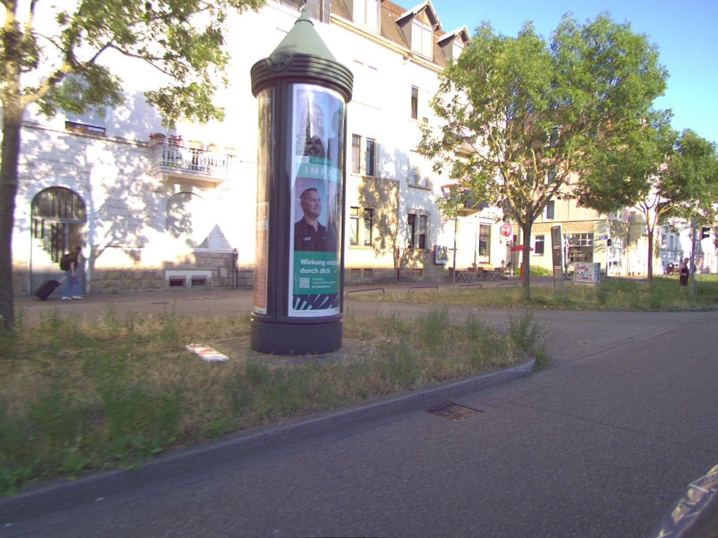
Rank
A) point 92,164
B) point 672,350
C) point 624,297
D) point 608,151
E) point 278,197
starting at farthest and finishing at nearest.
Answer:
1. point 624,297
2. point 92,164
3. point 608,151
4. point 672,350
5. point 278,197

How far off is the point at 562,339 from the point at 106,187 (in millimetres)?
14128

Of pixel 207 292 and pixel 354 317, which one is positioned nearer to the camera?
pixel 354 317

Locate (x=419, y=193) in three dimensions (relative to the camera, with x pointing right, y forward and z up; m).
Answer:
(3.32, 24.52, 4.03)

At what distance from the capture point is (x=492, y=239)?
29.5 metres

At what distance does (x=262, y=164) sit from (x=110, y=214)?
10.3m

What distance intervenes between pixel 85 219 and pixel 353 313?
9959 mm

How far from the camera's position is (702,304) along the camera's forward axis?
16.0 meters

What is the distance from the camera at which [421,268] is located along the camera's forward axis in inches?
984

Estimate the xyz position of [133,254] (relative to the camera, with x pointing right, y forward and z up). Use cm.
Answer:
(-772, 1501, 47)

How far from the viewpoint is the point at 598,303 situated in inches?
584

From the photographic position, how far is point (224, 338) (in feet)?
25.6

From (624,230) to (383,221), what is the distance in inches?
1262

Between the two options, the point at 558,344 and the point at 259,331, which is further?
the point at 558,344

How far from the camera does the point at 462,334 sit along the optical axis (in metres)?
8.33

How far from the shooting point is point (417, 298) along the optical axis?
15154 millimetres

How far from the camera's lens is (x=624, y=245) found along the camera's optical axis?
44.6 m

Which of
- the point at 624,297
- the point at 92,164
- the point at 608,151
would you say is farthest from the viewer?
the point at 624,297

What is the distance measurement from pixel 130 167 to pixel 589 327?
14612 mm

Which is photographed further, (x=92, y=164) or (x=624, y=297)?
(x=624, y=297)

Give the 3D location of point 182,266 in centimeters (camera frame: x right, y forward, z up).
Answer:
(-646, 1611, 10)

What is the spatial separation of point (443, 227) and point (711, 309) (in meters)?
13.1

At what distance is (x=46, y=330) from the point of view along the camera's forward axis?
700cm
